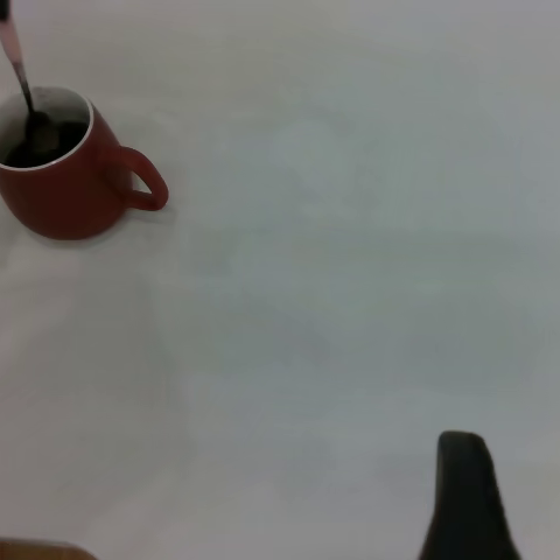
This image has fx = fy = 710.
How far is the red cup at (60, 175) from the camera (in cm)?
56.1
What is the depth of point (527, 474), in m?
0.482
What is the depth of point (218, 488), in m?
0.476
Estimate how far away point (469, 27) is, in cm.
69.4
